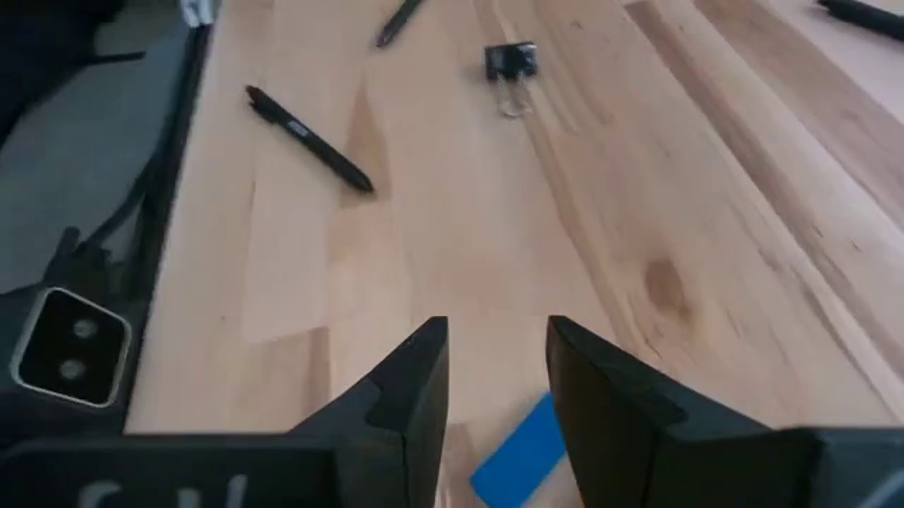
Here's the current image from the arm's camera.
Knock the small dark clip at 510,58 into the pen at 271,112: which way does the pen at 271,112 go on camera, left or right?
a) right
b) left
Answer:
b
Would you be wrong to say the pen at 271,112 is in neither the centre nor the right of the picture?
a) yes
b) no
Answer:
b
